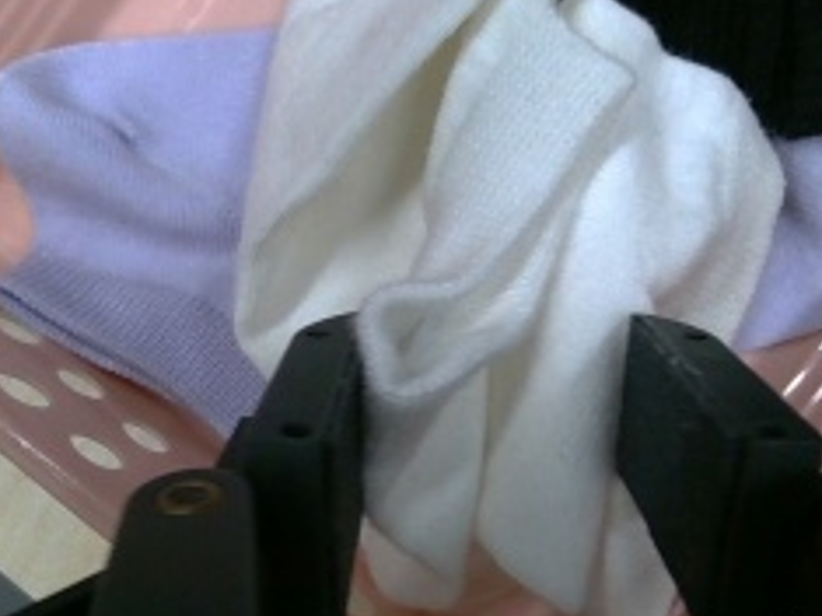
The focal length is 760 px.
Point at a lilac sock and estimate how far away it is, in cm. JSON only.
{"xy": [120, 117], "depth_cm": 14.5}
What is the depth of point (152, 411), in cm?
14.1
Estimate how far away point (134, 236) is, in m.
0.148
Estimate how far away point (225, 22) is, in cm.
15.4
